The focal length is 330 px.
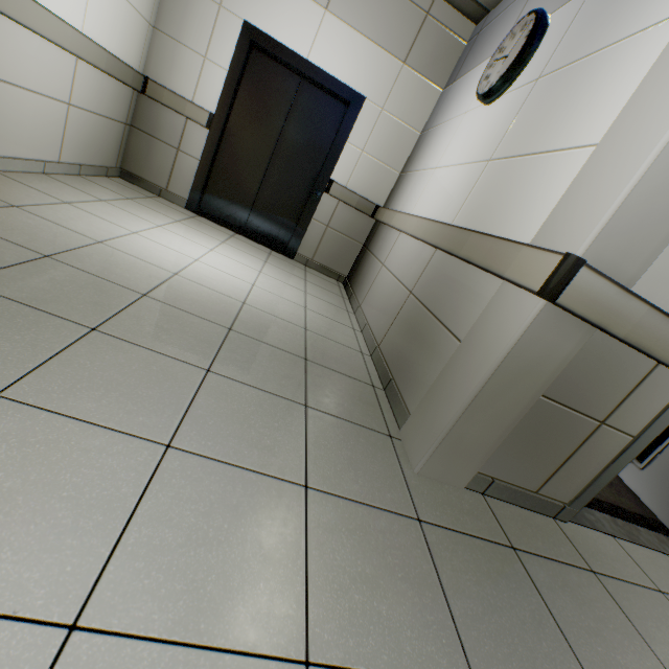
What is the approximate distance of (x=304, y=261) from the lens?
466 centimetres

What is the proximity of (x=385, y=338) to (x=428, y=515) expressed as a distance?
1451 millimetres

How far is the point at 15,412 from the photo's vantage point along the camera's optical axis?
3.17 feet

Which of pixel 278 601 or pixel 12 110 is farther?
pixel 12 110

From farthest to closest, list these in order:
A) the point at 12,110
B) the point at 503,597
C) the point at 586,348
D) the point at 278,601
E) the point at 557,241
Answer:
the point at 12,110
the point at 586,348
the point at 557,241
the point at 503,597
the point at 278,601

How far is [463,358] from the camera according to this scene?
162 cm

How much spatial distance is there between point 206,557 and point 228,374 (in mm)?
853

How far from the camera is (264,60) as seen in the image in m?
3.83

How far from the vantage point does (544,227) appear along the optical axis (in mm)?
1463

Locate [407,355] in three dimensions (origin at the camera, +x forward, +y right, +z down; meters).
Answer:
(2.21, 0.48, 0.14)

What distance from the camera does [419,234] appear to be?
2.70m

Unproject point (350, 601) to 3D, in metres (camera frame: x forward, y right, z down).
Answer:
(0.94, 0.05, 0.75)

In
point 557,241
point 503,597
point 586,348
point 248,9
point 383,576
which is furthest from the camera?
point 248,9

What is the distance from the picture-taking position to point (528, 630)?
3.73ft

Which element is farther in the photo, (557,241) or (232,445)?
(557,241)

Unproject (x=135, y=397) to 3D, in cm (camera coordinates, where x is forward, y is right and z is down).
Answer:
(122, -73, 23)

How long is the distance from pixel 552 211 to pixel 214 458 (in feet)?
5.55

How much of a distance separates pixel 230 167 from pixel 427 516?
438 centimetres

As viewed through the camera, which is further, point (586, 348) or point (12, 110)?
point (12, 110)

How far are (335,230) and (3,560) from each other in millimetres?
4339

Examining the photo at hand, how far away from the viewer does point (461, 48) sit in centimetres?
384

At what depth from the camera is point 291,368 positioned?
1950 mm

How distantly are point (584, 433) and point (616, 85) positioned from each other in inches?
61.8
